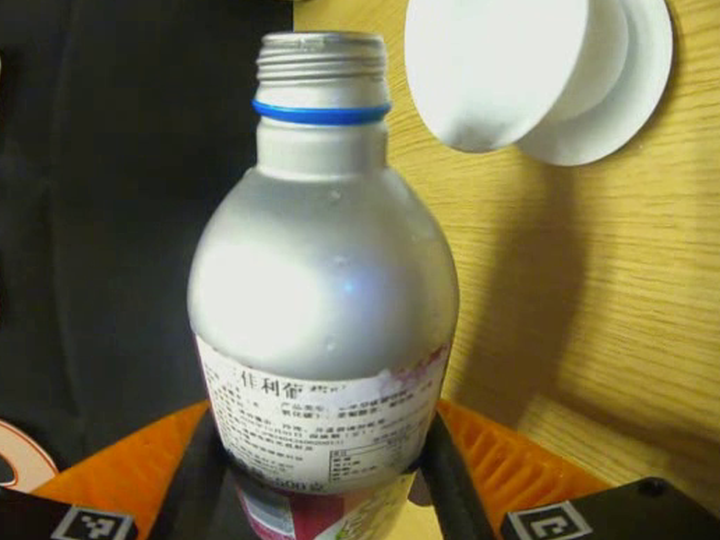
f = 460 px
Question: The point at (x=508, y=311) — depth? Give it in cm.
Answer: About 20.0 cm from the camera.

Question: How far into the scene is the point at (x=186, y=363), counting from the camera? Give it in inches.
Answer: Somewhere near 21.5 in.

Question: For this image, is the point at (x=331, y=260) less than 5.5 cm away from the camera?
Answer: No.

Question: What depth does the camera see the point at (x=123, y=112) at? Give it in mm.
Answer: That's 461 mm.

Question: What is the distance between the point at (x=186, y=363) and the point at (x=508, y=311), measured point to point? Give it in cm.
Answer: The distance is about 46.9 cm.

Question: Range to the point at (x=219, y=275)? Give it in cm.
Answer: Approximately 8.6 cm.

